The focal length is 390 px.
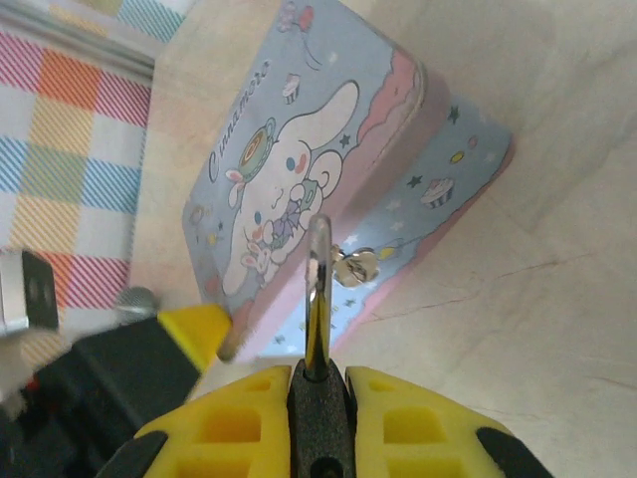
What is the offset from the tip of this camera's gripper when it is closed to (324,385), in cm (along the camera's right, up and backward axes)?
(0.1, 0.4, 1.0)

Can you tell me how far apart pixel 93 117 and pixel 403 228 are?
0.720 meters

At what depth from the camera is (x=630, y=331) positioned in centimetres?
13.8

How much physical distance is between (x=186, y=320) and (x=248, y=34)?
34.8cm

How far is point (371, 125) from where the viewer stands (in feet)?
0.474

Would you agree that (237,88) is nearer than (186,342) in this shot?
No

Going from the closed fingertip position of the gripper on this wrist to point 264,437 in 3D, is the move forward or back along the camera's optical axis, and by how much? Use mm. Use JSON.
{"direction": "back", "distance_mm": 30}

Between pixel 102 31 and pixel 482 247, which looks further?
pixel 102 31

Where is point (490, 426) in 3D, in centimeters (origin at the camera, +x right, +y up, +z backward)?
(2.9, -3.1, -6.4)

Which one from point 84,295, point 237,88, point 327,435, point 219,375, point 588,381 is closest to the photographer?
point 327,435

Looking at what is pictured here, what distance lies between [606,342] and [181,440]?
15.2cm

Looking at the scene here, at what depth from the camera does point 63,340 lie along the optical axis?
628mm

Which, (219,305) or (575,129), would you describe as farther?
(219,305)

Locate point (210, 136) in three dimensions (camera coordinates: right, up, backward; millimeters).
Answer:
(-121, 121, -456)

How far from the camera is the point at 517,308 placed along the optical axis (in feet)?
0.553

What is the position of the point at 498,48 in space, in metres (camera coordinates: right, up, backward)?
(0.092, 0.096, -0.193)

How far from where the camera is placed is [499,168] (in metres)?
0.180

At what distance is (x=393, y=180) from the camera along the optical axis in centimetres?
15.1

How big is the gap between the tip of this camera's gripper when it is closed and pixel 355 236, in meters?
0.085

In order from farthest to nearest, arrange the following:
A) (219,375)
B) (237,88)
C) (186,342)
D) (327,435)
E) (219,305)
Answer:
1. (237,88)
2. (219,375)
3. (219,305)
4. (186,342)
5. (327,435)

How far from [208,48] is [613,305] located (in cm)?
52.0

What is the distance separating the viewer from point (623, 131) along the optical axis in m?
0.148

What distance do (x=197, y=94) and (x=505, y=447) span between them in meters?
0.538

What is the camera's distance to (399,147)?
13.9cm

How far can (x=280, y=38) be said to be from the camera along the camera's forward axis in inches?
7.99

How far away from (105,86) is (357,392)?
0.824 meters

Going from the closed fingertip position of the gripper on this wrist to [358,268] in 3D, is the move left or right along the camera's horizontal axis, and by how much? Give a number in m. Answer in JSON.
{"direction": "right", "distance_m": 0.020}
